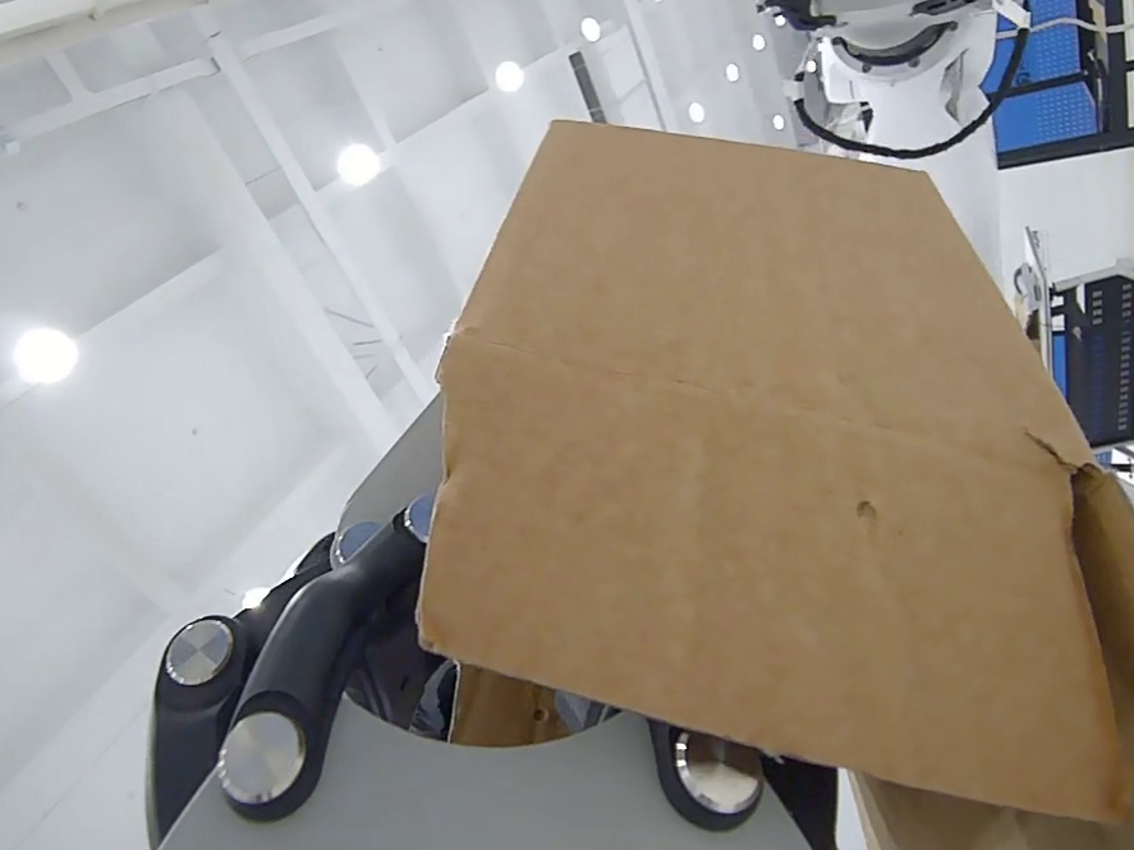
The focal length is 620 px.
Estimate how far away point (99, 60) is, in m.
3.34
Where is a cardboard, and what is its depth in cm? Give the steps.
Position in the image: (760, 449)
Endpoints: (445, 397), (1070, 507)
Span in pixels = sqrt((1070 - 445)**2 + (507 - 397)**2) = 635 px
Physical span ~ 7.3 cm
Depth = focal length * physical span / span in pixels = 620 * 7.3 / 635 = 7.1 cm
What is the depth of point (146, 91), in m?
3.46
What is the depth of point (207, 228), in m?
3.62
